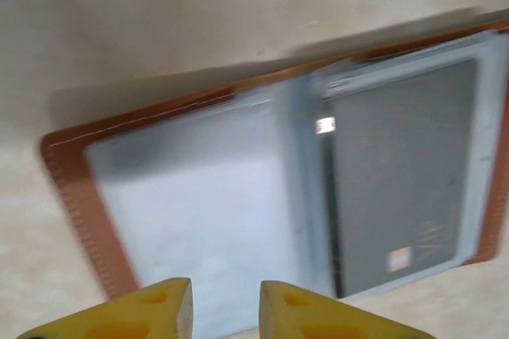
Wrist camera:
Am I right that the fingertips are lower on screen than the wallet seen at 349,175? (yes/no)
Yes
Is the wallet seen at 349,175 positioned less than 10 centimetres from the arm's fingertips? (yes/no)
Yes
